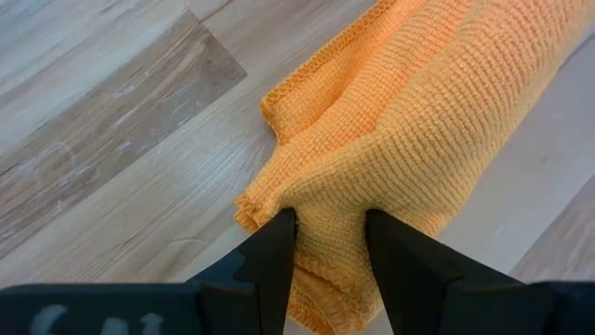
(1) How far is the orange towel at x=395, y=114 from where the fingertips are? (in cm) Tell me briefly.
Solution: Close to 4.4 cm.
